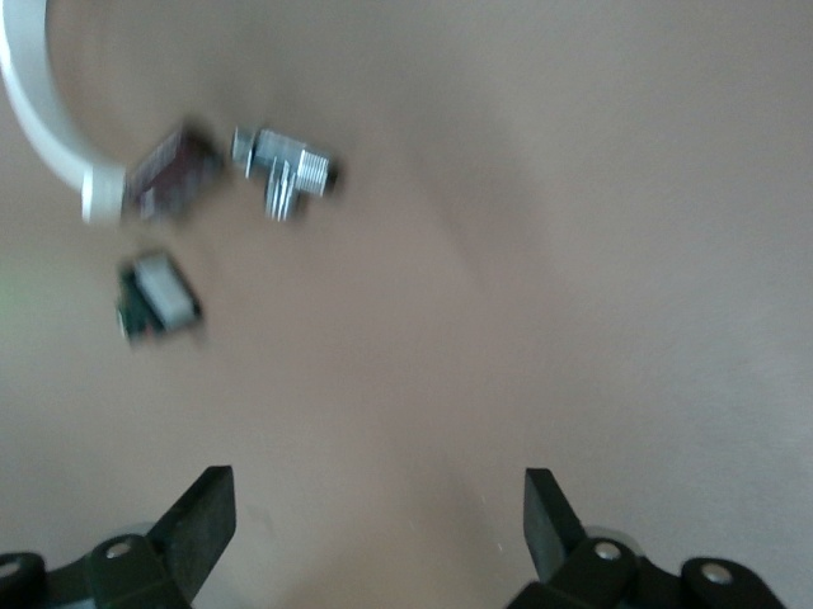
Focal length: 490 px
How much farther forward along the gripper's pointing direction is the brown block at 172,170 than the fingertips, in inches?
5.4 inches.

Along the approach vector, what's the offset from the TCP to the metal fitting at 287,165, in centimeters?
11.6 centimeters.

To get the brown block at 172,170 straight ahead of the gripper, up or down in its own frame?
Up.

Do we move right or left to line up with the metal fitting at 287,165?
Left.

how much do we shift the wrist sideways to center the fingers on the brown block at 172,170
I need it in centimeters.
Left: 13.0 centimeters.

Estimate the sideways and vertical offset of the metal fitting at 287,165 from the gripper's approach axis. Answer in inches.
Left: 2.2 inches, then up: 5.2 inches.

